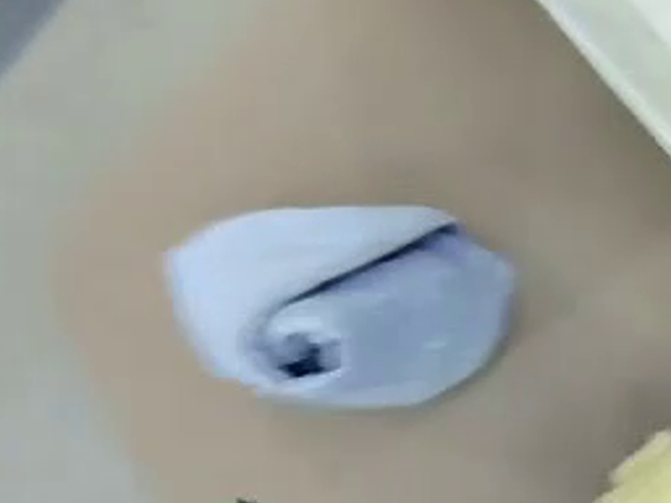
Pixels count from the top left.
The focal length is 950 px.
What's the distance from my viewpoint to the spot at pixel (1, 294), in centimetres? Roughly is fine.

Roughly 198 cm from the viewpoint.

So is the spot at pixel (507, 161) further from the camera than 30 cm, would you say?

Yep.

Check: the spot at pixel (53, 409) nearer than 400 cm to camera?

Yep.

